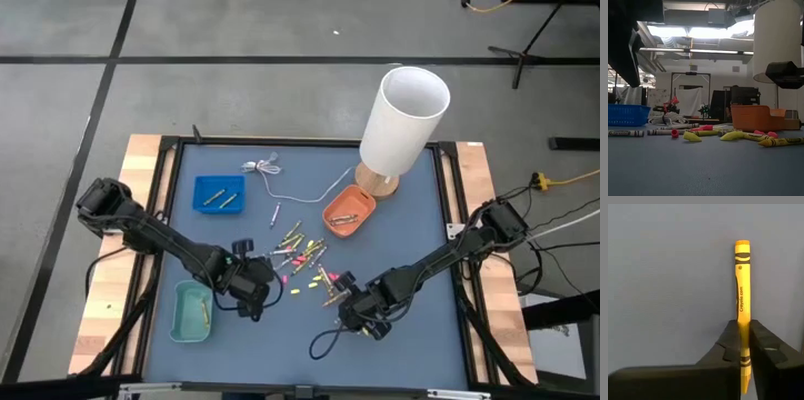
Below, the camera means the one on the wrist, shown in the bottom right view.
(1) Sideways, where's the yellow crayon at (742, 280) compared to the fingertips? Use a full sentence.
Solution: The sideways correction needed to align the end effector with the yellow crayon at (742, 280) is 0.002 meters left.
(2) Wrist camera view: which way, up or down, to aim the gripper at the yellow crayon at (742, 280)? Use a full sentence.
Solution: Going by the hand-eye camera, the hand must shift toward the yellow crayon at (742, 280) up.
